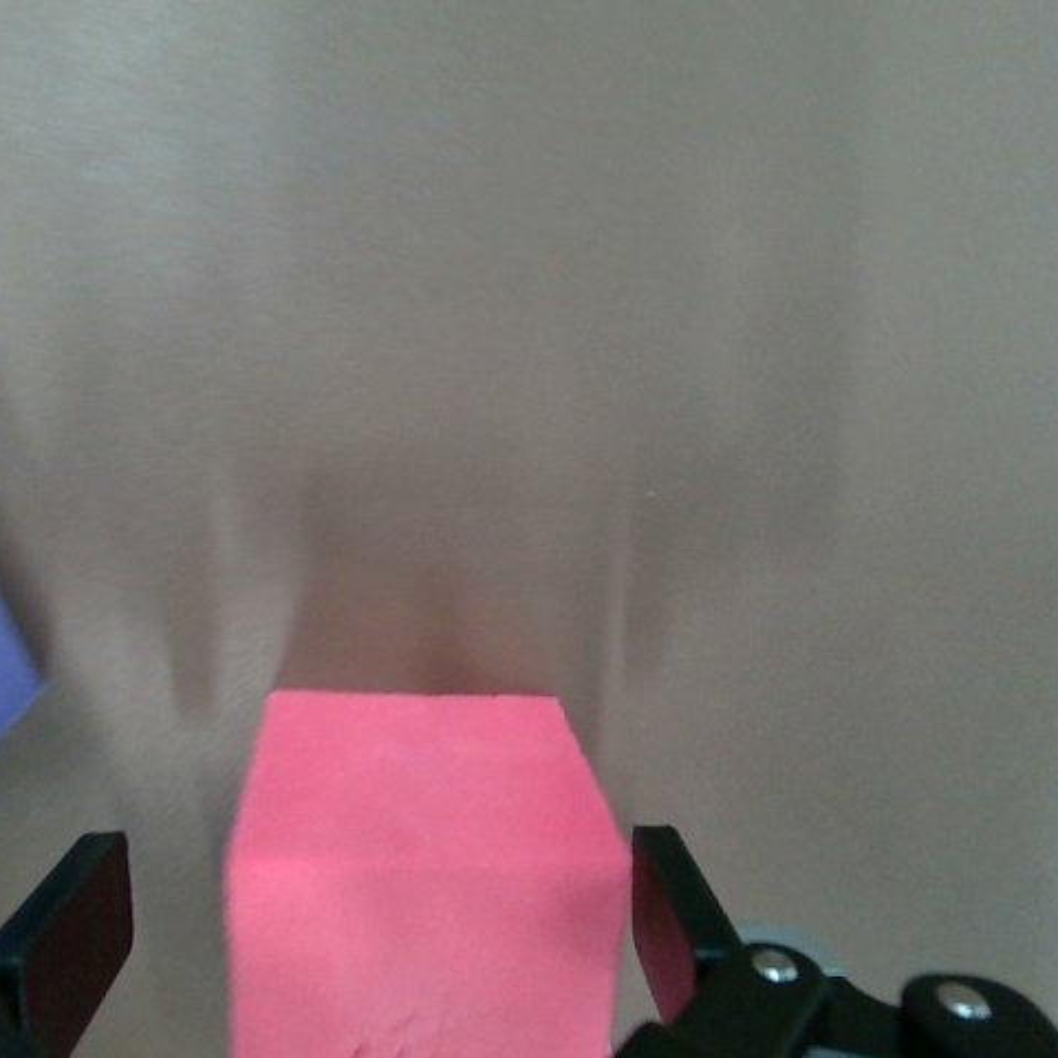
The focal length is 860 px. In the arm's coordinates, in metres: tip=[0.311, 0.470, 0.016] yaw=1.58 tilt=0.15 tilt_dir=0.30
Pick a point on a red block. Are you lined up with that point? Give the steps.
Red block: pixel (422, 882)
Where the gripper would land: (381, 843)
Error right in the image ≈ 0.006 m
Error up in the image ≈ 0.018 m (as if seen from straight overhead; perspective puts the point's pixel below the landing spot)
Image right, in the arm's axes = (cos(yaw), sin(yaw)) = (cos(1.58), sin(1.58)) = (-0.009, 1.000)
Image up, in the arm's axes = (-sin(yaw), cos(yaw)) = (-1.000, -0.009)
Move = error right * image right + error up * image up = 0.006 * (-0.009, 1.000) + 0.018 * (-1.000, -0.009) = (-0.018, 0.006) m
New position = tip + move = (0.311, 0.470) + (-0.018, 0.006) = (0.293, 0.476) m
Length of the move = sqrt((-0.018)^2 + 0.006^2) = 0.019 m
Lined up (within 0.02 m)? 0.019 < 0.02, so yes
